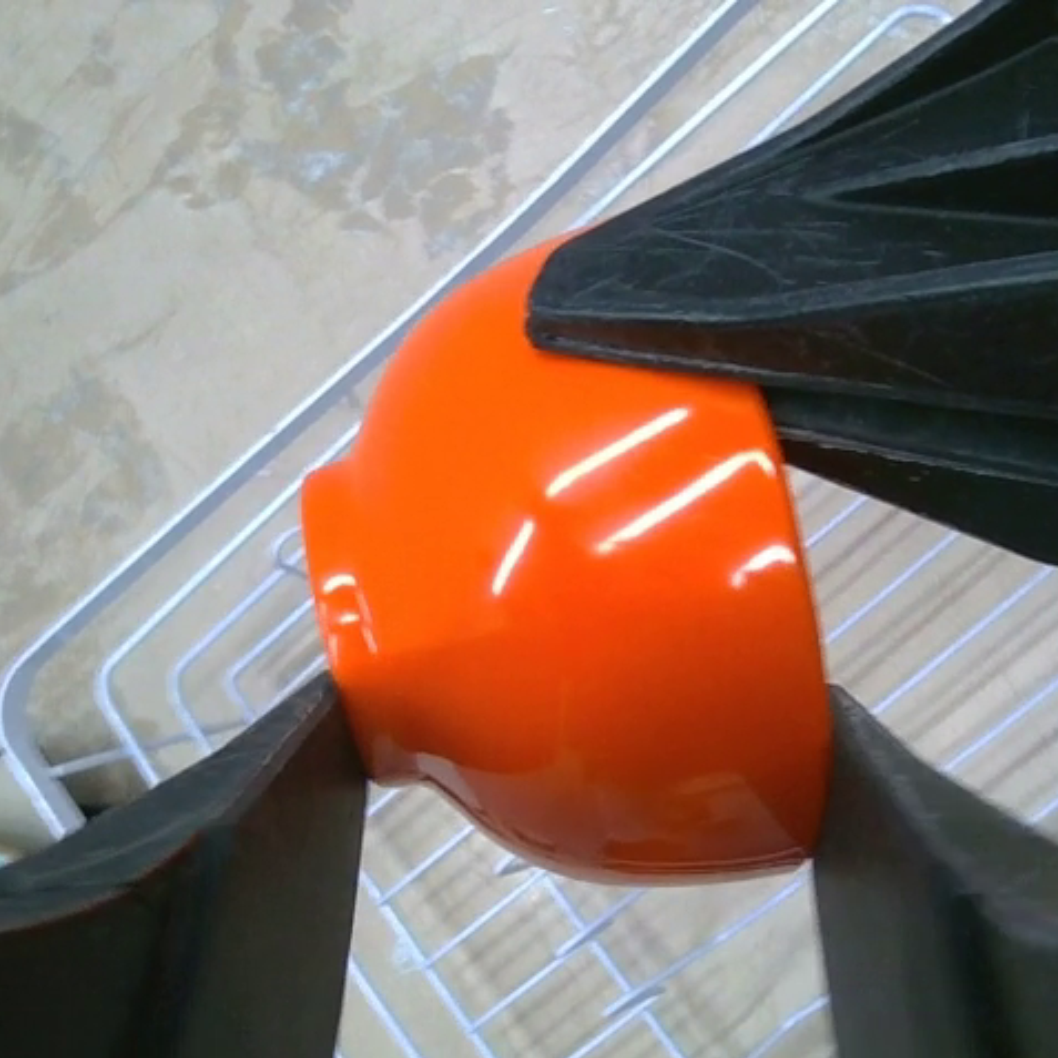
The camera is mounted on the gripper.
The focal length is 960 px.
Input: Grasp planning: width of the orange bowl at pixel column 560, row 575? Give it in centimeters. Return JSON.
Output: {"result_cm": 6.1}
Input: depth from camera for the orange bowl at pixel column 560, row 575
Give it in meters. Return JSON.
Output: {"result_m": 0.108}
